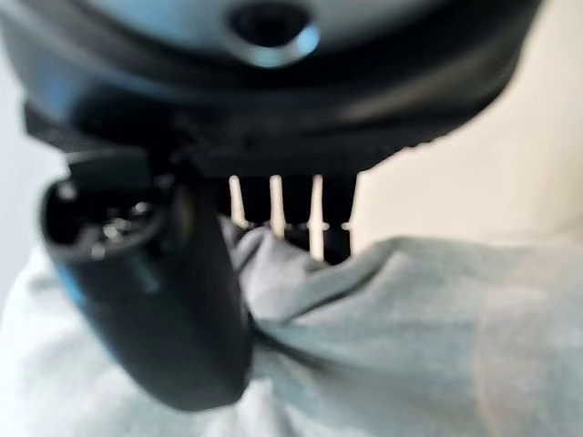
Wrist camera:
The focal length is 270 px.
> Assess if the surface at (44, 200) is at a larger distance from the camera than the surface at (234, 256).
nope
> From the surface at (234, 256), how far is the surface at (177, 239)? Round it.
approximately 6 cm
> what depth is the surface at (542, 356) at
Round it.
approximately 12 cm
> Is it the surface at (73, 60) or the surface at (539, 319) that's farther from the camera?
the surface at (539, 319)
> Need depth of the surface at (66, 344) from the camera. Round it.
approximately 14 cm
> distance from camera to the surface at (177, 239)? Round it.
approximately 7 cm
